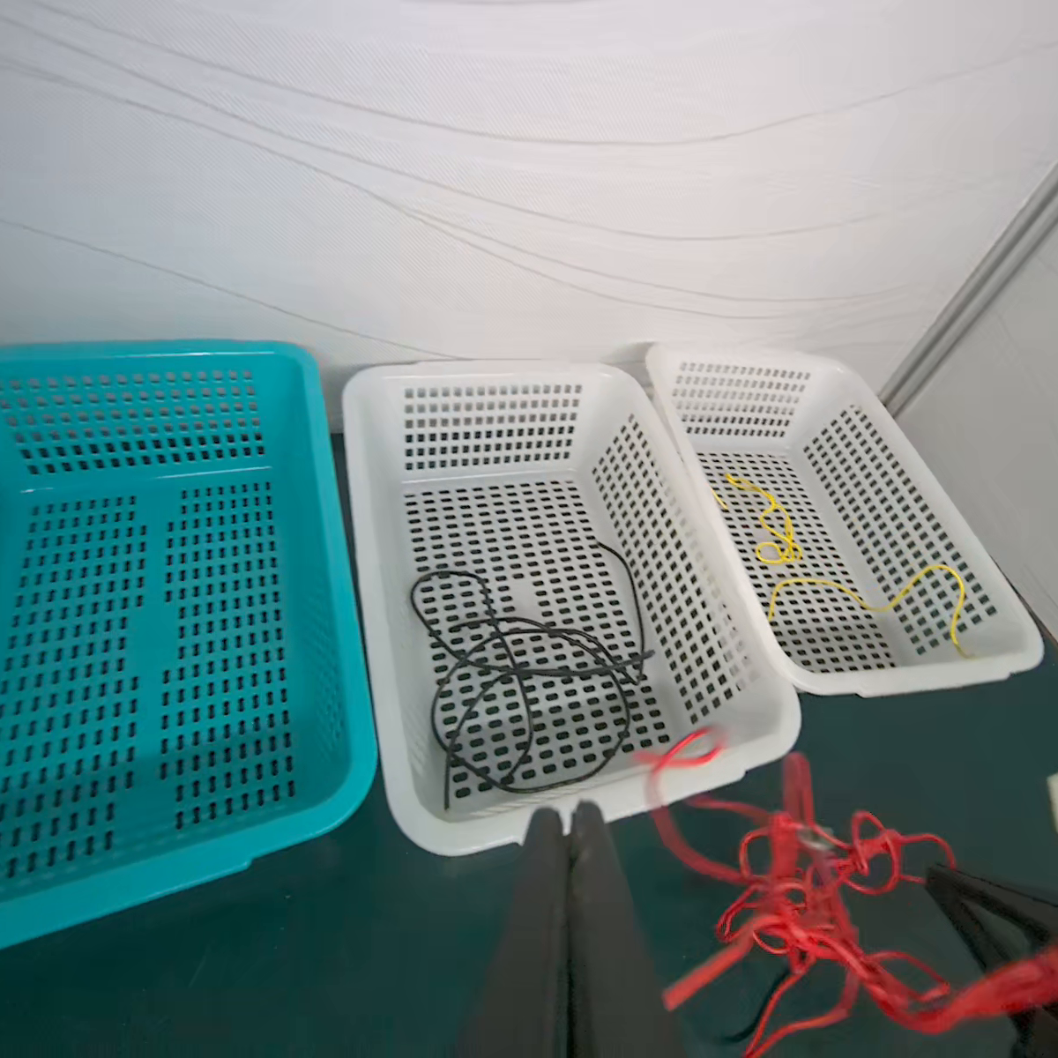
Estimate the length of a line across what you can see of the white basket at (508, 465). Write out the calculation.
Actual span ≈ 26.4 cm
Edge pixels: (363, 618), (736, 570)
Apparent span = √((736 − 363)² + (618 − 570)²) = 376 px
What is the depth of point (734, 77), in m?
0.45
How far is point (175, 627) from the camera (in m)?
0.43
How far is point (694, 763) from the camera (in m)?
0.35
